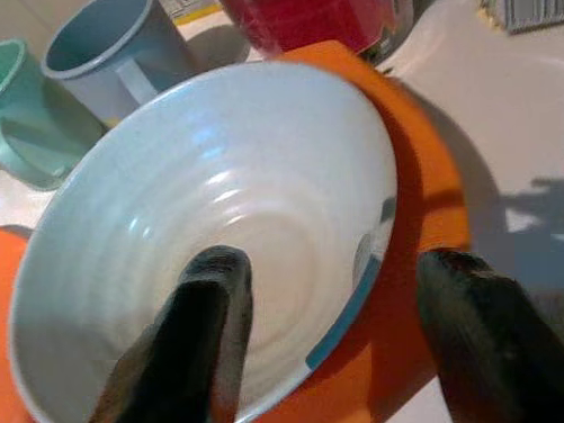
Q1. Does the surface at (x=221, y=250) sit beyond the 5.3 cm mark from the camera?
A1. Yep.

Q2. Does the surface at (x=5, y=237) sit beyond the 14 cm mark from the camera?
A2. Yep.

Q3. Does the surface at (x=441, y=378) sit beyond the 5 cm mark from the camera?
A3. Yep.

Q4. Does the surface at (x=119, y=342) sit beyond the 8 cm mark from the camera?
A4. Yep.

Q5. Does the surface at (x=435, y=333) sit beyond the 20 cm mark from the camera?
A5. Nope.

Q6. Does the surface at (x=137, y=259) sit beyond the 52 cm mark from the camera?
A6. Nope.

